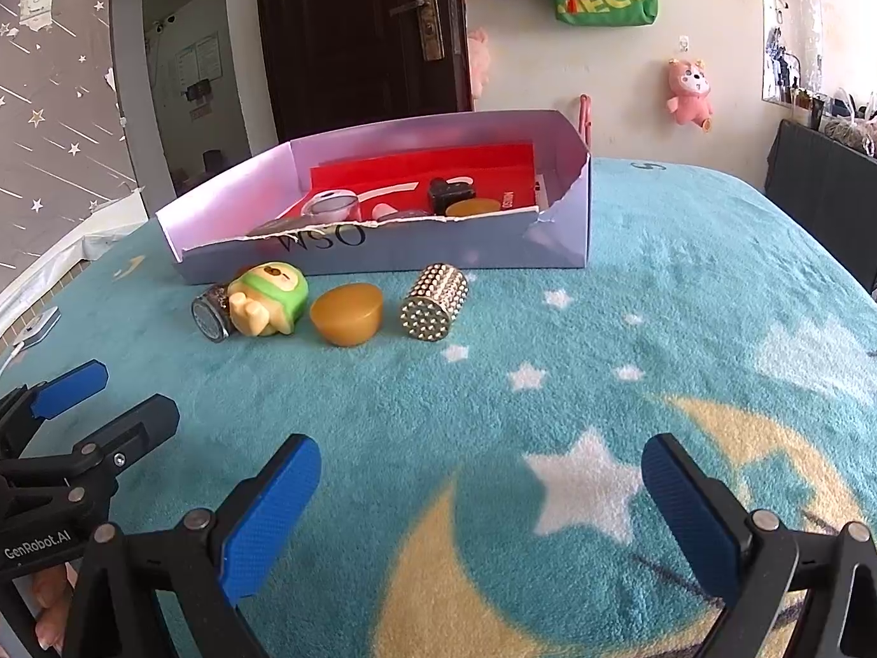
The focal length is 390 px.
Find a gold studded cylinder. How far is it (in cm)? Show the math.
Location: (434, 302)
Edge pixels: (414, 338), (453, 265)
Size in pixels = √((453 − 414)² + (338 − 265)²) = 83 px
Actual size ≈ 3.8 cm
Depth = focal length × actual size ÷ size in pixels = 390 × 3.8 ÷ 83 = 17.9 cm
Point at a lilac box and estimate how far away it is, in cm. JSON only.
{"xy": [479, 253], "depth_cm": 21.3}
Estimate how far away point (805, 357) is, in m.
0.138
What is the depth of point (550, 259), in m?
0.213
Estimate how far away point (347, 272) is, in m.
0.231
